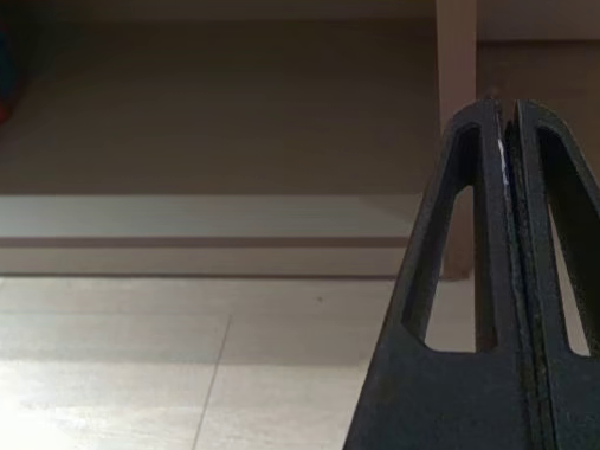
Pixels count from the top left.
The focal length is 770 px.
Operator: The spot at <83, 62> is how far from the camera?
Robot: 125.3 cm
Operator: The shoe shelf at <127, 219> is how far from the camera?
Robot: 100.0 cm
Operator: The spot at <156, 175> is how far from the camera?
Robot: 105.0 cm
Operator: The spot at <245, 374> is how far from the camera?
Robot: 90.1 cm
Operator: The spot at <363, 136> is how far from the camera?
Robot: 103.7 cm
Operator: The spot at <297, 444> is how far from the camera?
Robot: 83.2 cm
